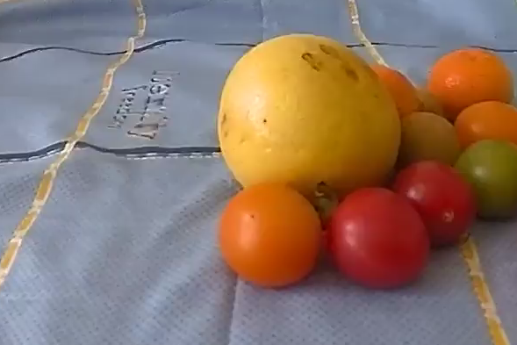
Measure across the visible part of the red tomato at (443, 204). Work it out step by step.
True span ≈ 2.8 cm
Edge pixels: (415, 163), (464, 234)
Span in the image = sqrt((464 - 415)^2 + (234 - 163)^2) = 86 px
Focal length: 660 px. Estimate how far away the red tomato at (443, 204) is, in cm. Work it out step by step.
Depth = focal length * true span / span in the image = 660 * 2.8 / 86 = 21.5 cm
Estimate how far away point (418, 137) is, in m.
0.24
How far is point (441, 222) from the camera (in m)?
0.21
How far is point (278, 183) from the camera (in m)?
0.20
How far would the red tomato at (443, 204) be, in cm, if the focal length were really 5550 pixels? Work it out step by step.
Depth = focal length * true span / span in the image = 5550 * 2.8 / 86 = 180.7 cm
